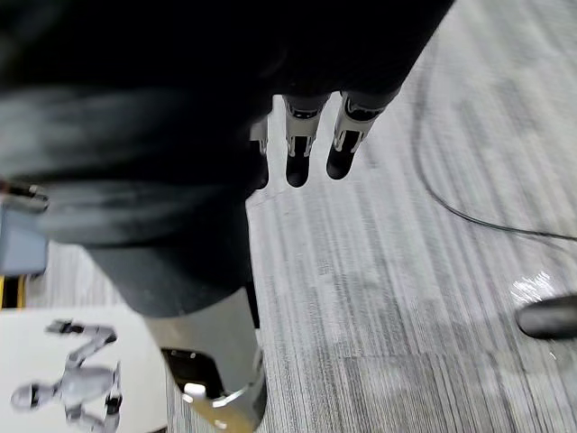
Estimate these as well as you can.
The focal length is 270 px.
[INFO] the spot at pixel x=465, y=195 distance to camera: 50.9cm
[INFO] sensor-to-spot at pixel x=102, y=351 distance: 86.2cm
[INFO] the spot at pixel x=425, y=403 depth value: 49.7cm
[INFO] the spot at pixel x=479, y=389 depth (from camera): 45.7cm
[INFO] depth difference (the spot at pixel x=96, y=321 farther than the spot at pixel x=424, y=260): 35.5cm
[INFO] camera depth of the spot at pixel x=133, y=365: 91.8cm
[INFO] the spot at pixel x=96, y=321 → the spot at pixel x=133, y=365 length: 19.5cm
